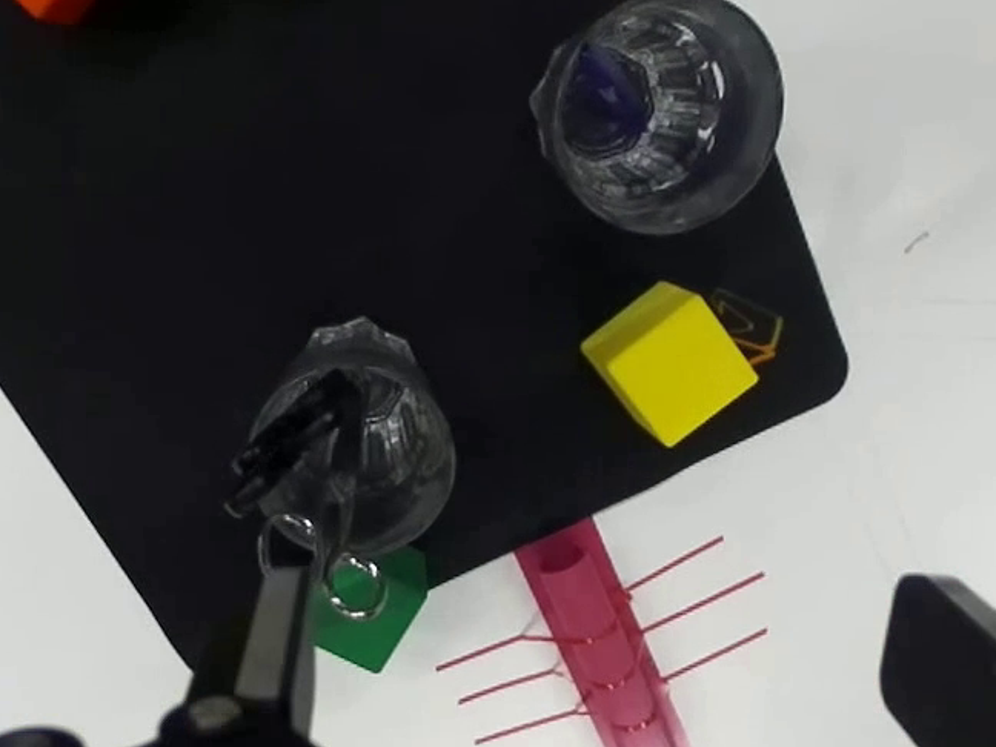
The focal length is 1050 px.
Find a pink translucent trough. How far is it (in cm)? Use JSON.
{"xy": [612, 695], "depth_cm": 54.9}
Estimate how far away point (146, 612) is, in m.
0.553
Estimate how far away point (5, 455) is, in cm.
52.0
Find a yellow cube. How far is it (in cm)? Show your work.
Location: (677, 372)
Opposite edges: (627, 307), (712, 416)
Apparent span = sqrt((712 - 627)**2 + (416 - 307)**2) = 138 px
True span ~ 6.3 cm
Distance from the camera = focal length * true span / apparent span = 1050 * 6.3 / 138 = 47.9 cm
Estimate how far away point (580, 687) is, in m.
0.567
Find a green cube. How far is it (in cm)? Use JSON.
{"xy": [383, 635], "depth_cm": 49.7}
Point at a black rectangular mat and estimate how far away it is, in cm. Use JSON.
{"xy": [222, 217], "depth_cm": 48.0}
